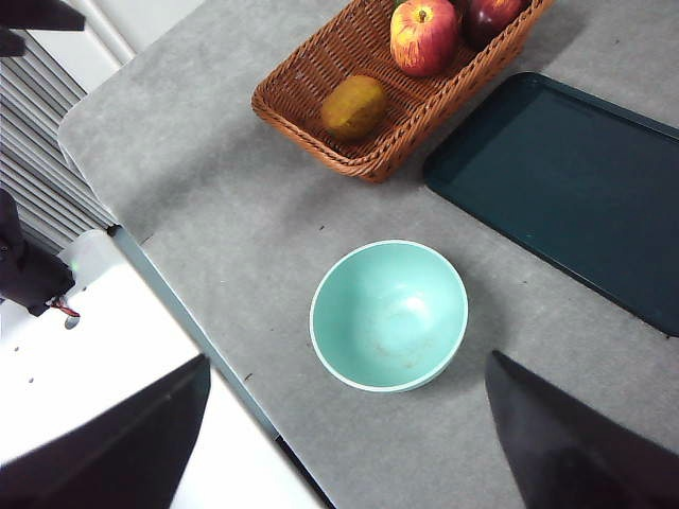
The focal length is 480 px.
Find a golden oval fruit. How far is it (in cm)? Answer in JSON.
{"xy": [353, 105], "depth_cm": 46.9}
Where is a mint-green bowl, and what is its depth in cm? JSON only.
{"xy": [388, 315], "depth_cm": 41.0}
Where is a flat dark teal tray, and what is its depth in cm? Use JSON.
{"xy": [573, 180], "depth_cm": 41.7}
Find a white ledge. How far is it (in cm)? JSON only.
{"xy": [117, 350], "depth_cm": 47.8}
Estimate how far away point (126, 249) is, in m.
0.565
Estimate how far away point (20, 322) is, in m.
0.535
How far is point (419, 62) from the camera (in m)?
0.480
